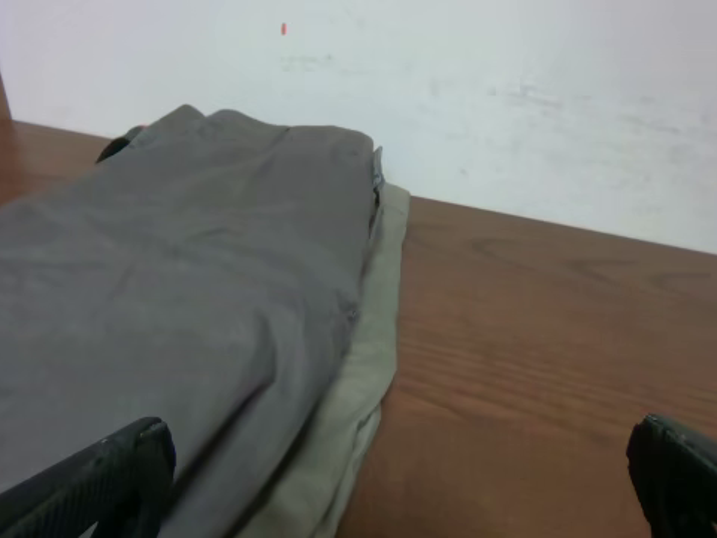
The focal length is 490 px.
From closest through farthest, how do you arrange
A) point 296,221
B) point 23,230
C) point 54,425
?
point 54,425
point 23,230
point 296,221

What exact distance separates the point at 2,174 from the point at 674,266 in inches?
28.96

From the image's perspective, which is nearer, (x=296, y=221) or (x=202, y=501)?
(x=202, y=501)

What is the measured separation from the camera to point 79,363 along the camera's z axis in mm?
224

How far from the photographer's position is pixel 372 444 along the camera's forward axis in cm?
28.9

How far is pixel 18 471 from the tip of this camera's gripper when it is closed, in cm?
15.7

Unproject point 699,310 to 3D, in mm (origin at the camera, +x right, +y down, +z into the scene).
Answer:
(347, 42, 458)

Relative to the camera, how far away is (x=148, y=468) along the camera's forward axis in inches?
3.55

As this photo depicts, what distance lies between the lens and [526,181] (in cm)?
58.1

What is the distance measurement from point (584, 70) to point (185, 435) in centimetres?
52.3

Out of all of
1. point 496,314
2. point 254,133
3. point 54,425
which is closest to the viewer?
point 54,425

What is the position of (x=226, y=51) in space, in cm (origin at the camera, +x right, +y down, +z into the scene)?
(-14.9, -24.8, 56.9)

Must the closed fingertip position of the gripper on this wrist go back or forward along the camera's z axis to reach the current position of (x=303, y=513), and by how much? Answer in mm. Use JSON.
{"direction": "forward", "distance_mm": 133}

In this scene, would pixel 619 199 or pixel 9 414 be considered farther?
pixel 619 199

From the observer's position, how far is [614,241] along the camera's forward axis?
0.571 metres

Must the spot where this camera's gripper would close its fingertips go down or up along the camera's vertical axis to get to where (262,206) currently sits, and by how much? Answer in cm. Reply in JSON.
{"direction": "up", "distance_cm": 7.9}

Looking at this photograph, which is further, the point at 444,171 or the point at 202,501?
the point at 444,171

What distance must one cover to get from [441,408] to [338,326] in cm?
9.1

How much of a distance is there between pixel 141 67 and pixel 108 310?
454mm

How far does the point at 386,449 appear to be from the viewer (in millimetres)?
286

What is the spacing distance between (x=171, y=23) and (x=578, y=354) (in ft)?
1.818

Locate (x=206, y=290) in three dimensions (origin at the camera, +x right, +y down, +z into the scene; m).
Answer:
(-0.081, 0.012, 0.270)

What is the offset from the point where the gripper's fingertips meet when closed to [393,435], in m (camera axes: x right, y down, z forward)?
(0.013, 0.068, 0.201)

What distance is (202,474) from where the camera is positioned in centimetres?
20.8

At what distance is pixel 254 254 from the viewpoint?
0.307 m

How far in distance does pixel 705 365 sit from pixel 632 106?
29.5cm

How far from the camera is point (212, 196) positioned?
0.361m
